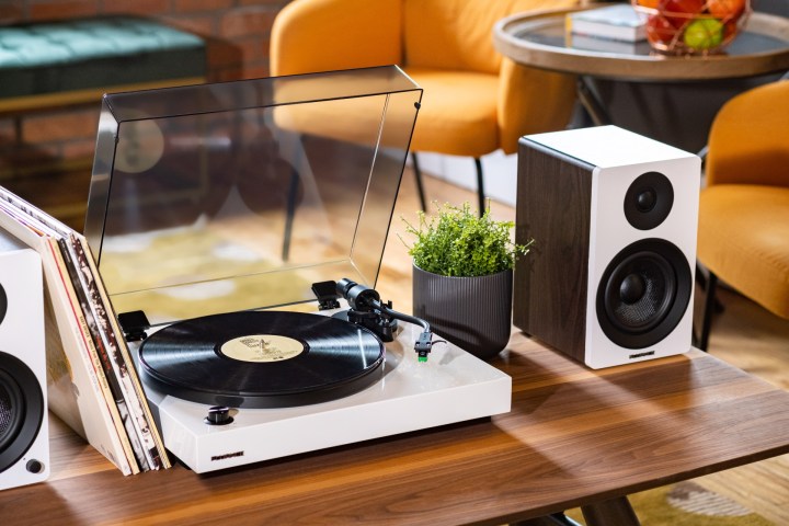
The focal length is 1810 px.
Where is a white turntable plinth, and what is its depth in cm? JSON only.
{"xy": [345, 415], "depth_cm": 201.3}
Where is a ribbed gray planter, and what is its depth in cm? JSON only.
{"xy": [466, 309], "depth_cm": 226.6}
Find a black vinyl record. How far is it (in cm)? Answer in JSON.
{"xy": [262, 359], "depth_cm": 210.3}
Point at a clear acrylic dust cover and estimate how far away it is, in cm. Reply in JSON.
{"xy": [246, 187], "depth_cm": 246.8}
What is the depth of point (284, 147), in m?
2.469
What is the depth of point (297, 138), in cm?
248.6
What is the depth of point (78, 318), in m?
1.983
